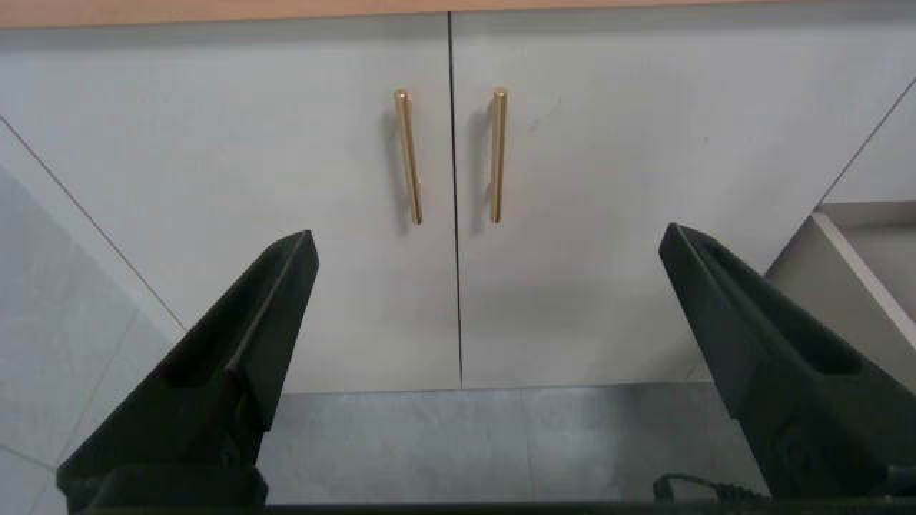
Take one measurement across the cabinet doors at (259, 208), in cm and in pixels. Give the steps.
Actual span ≈ 36.9 cm
Opposite edges: (89, 215), (449, 201)
Apparent span = √((449 - 89)² + (215 - 201)²) = 360 px
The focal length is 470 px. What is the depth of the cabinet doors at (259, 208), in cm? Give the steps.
Depth = focal length · actual span / apparent span = 470 · 36.9 / 360 = 48.2 cm
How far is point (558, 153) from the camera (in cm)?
43.3
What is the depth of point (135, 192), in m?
0.45
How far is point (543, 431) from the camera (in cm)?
85.9
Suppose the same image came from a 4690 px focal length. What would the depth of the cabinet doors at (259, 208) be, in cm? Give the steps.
Depth = focal length · actual span / apparent span = 4690 · 36.9 / 360 = 480.7 cm
